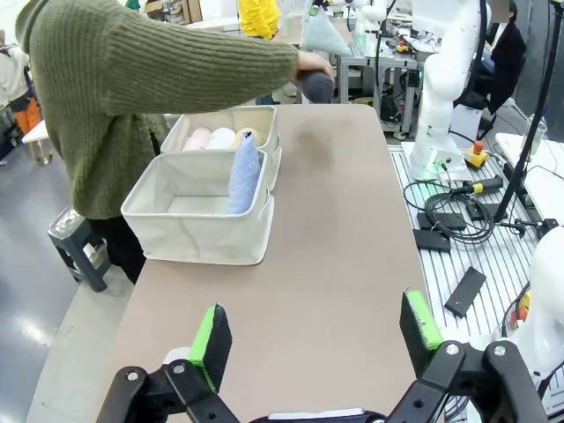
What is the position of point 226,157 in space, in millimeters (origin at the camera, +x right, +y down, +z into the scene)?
(-126, -133, 729)

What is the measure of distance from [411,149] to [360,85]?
7.177 ft

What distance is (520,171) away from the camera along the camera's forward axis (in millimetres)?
630

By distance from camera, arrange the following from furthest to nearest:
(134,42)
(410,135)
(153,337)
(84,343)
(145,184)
(410,135) → (84,343) → (145,184) → (153,337) → (134,42)

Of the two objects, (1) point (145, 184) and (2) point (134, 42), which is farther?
(1) point (145, 184)

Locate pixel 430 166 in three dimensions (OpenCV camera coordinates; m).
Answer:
(0.527, -0.167, 1.026)

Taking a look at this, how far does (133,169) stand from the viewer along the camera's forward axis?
29.65 inches

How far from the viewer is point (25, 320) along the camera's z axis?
150.8 cm

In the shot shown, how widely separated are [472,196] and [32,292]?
253.0cm

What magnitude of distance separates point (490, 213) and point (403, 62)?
5.801ft

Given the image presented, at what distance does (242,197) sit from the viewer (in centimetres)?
64.6

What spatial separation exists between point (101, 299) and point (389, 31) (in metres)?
3.42

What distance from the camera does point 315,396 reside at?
0.45 meters

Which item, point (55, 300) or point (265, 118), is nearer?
point (265, 118)

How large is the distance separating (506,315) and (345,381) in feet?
1.48

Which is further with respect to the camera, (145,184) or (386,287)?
(145,184)

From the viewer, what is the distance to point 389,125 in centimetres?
275.2

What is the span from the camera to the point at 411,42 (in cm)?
215.9

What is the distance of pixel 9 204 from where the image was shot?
248.9cm

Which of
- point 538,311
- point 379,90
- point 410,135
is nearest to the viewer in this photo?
point 538,311

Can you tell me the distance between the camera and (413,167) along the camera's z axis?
107.8 cm

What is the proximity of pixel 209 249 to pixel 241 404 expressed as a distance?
1.006 feet

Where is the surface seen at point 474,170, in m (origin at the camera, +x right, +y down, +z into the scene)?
(0.729, -0.165, 1.036)
